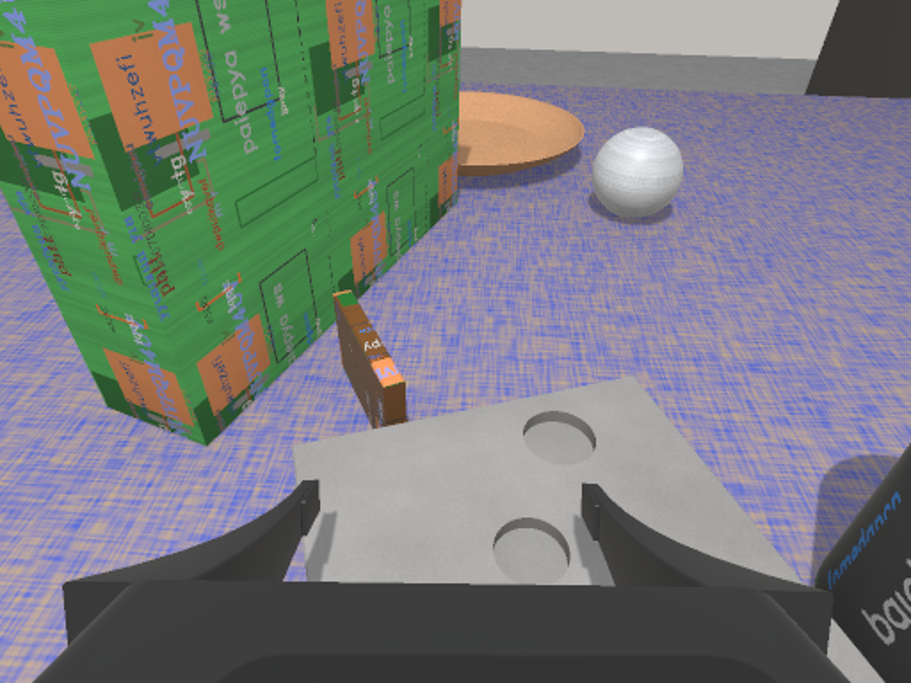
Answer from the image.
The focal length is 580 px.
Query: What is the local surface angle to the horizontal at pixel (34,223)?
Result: Approximately 90 degrees.
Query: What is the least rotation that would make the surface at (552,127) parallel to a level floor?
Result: Approximately 31 degrees.
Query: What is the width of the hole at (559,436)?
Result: Approximately 0.025 metres.
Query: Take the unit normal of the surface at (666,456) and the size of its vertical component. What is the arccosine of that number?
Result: Approximately 0 degrees.
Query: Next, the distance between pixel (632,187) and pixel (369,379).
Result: Approximately 0.227 metres.
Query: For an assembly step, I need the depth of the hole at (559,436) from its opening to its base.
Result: Approximately 0.005 metres.
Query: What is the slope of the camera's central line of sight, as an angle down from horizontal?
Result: Approximately 38 degrees.
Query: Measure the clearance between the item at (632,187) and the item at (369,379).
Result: Approximately 0.200 metres.
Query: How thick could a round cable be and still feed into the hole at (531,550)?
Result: Approximately 0.022 metres.
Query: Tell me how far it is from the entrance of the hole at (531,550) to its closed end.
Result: Approximately 0.005 metres.
